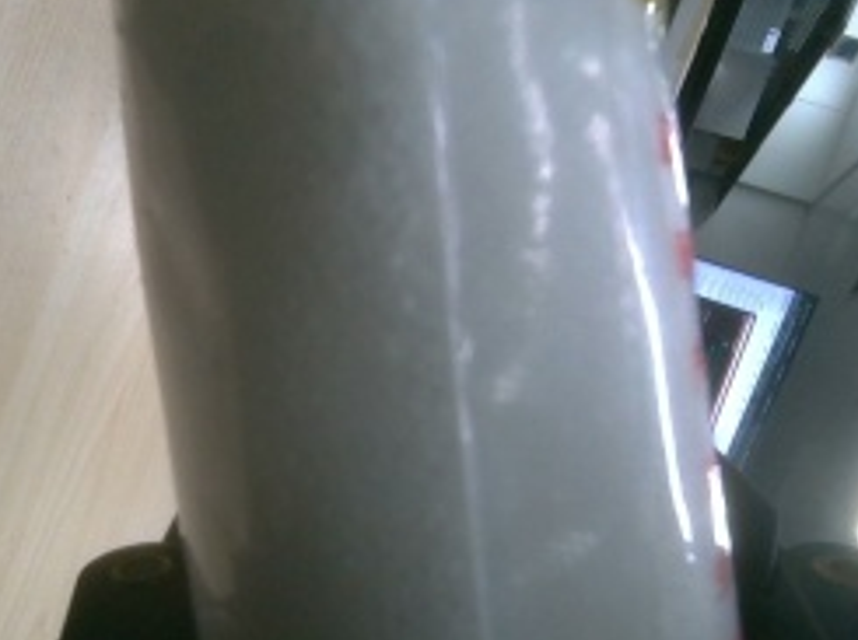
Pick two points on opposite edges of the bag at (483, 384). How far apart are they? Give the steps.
Actual size ≈ 4.5 cm
Edges: (169, 425), (697, 357)
Apparent size = √((697 − 169)² + (425 − 357)²) = 532 px
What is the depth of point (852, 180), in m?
3.975
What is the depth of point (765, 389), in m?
3.990
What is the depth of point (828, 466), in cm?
362.9
